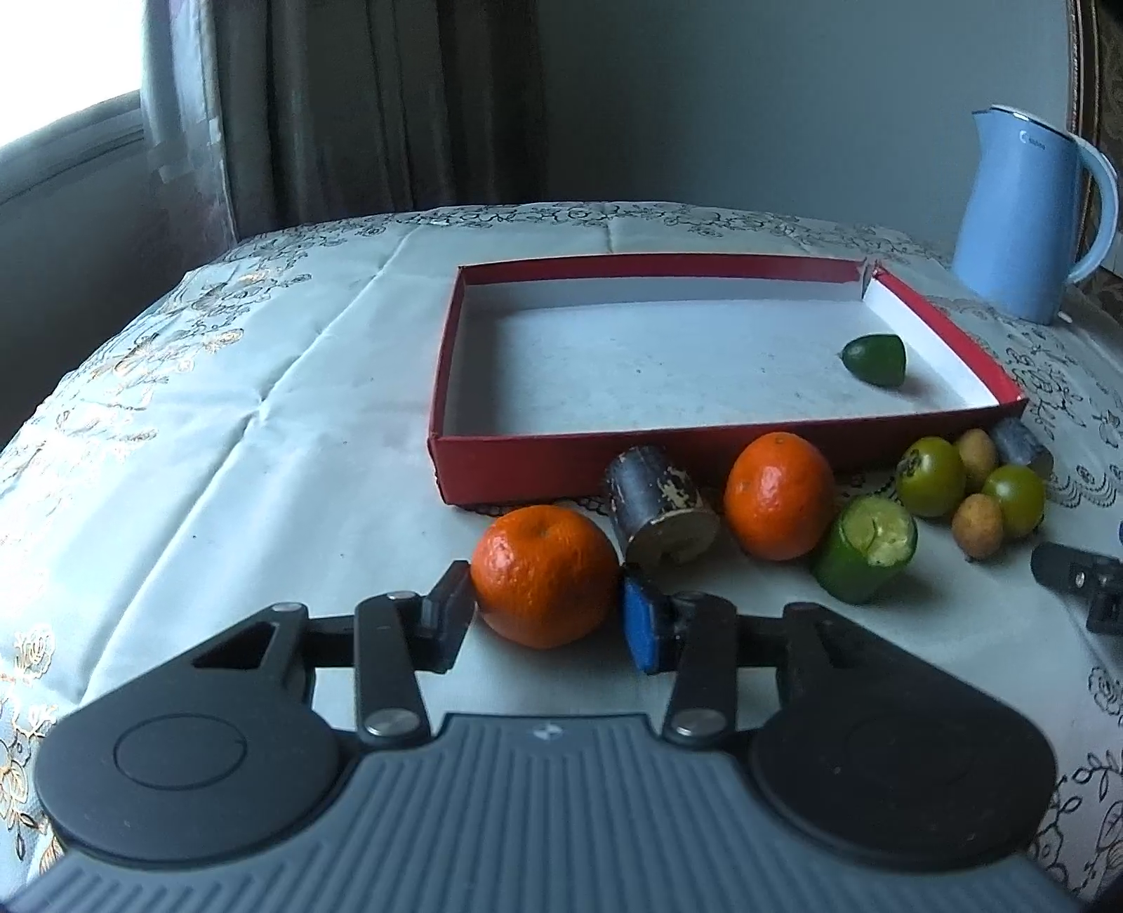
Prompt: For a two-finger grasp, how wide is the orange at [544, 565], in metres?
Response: 0.039

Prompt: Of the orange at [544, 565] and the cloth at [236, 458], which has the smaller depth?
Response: orange

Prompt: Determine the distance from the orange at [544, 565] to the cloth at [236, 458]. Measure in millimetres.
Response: 189

